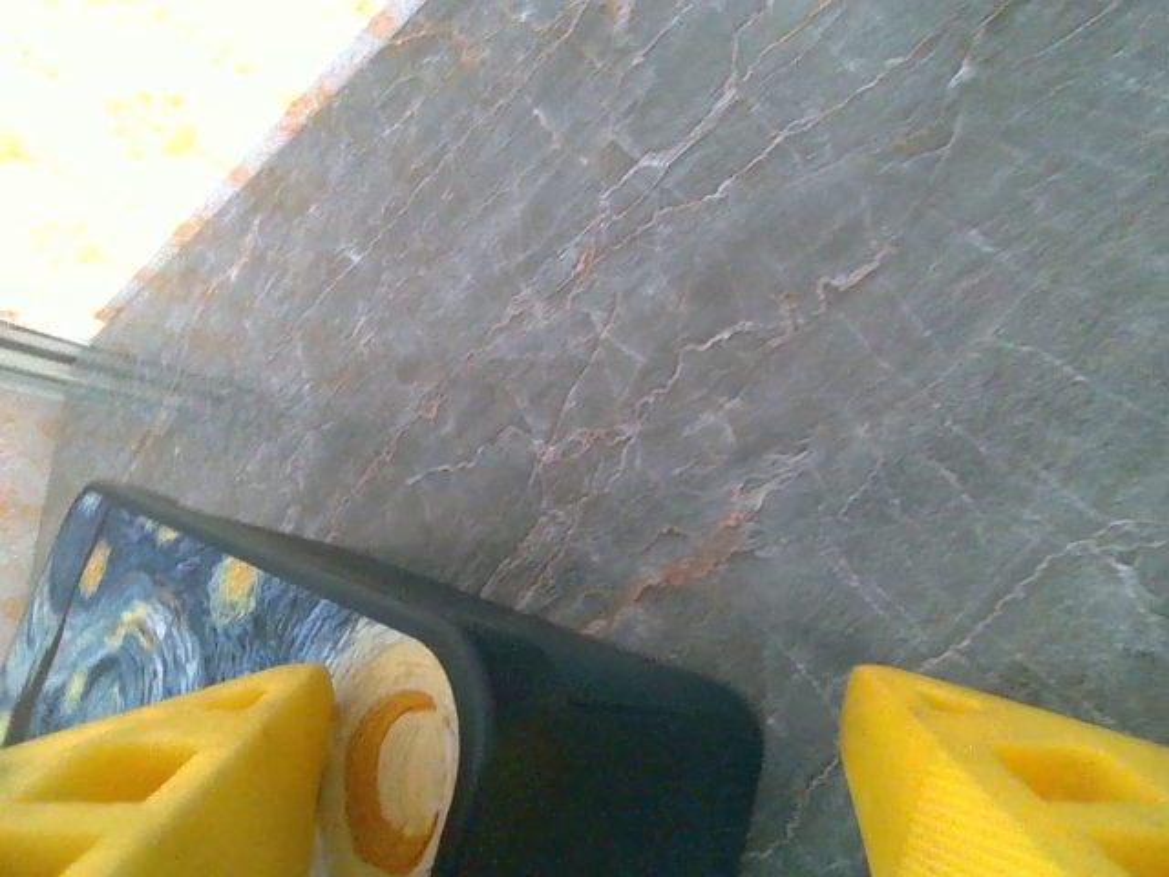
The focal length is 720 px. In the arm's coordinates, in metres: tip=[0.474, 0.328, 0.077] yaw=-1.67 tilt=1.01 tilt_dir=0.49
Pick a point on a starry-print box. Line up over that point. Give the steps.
Starry-print box: at (505, 744)
Going straight down, the gripper lands at: (594, 701)
Offset right in the image ≈ 0.003 m
Offset up in the image ≈ -0.004 m
Image right, in the arm's axes = (cos(yaw), sin(yaw)) = (cos(-1.67), sin(-1.67)) = (-0.099, -0.995)
Image up, in the arm's axes = (-sin(yaw), cos(yaw)) = (0.995, -0.099)
Move = offset right × image right + offset up × image up = 0.003 × (-0.099, -0.995) + (-0.004) × (0.995, -0.099) = (-0.004, -0.003) m
Target = tip + move = (0.474, 0.328) + (-0.004, -0.003) = (0.470, 0.325) m
Distance to move = √((-0.004)² + (-0.003)²) = 0.005 m
Lined up before moving (within 0.02 m)? 0.005 < 0.02, so yes
